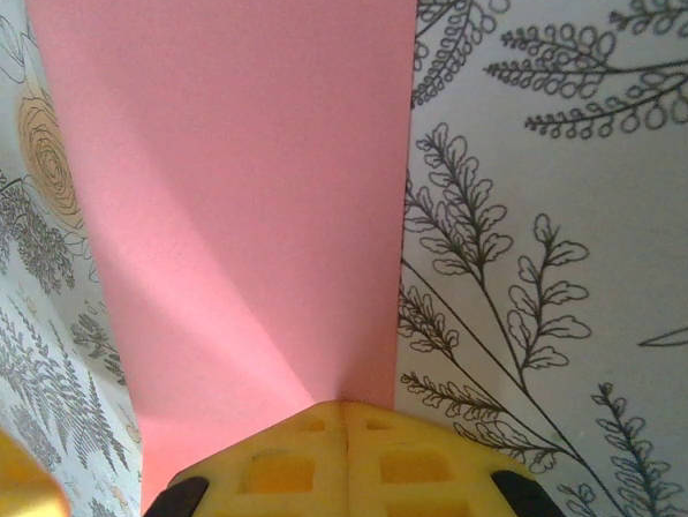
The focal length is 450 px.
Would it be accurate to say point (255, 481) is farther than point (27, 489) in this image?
No

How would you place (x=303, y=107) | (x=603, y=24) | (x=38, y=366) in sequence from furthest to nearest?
(x=38, y=366), (x=303, y=107), (x=603, y=24)

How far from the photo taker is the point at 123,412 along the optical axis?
0.171 meters

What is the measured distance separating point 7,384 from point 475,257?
1.064ft

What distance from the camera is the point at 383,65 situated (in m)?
0.060

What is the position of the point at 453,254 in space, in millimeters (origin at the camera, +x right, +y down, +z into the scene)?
(16, -1, 65)

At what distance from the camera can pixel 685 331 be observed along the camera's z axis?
5.1 centimetres

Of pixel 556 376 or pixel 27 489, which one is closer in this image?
pixel 556 376

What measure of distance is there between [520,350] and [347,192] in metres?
0.035

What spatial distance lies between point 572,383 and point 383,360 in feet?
0.101

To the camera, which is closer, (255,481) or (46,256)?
(255,481)

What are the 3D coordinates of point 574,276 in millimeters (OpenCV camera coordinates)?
(29, 2, 56)

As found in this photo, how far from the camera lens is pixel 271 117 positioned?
0.074m

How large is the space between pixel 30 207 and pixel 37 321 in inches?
2.62

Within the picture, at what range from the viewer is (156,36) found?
83 mm

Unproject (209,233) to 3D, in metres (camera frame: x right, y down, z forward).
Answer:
(-0.028, -0.005, 0.095)

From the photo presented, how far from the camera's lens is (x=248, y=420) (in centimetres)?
11.4

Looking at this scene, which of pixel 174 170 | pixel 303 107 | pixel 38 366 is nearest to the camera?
pixel 303 107

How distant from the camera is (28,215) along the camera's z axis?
0.513 ft

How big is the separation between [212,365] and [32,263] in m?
0.107

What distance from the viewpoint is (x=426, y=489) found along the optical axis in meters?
0.060

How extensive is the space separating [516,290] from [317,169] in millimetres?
35

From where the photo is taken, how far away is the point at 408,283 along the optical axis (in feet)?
0.234
